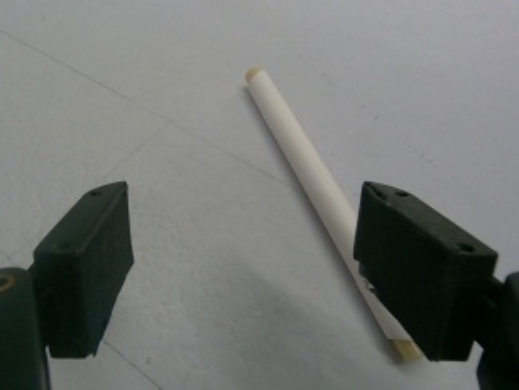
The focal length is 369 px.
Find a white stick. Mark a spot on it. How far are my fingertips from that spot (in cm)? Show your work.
Where the fingertips would meet: pixel (239, 207), depth ≈ 11.2 cm
White stick: pixel (313, 182), depth ≈ 15.3 cm
Ahead = object depth - fingertip depth = 15.3 - 11.2 = 4.1 cm
Right of the fingertips ≈ 3.4 cm
Down from the fingertips ≈ -0.8 cm
Total distance = sqrt(ahead^2 + right^2 + down^2) = sqrt(4.1^2 + 3.4^2 + (-0.8)^2) = 5.4 cm
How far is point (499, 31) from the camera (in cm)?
26.0
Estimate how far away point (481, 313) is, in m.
0.068
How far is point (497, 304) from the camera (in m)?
0.066
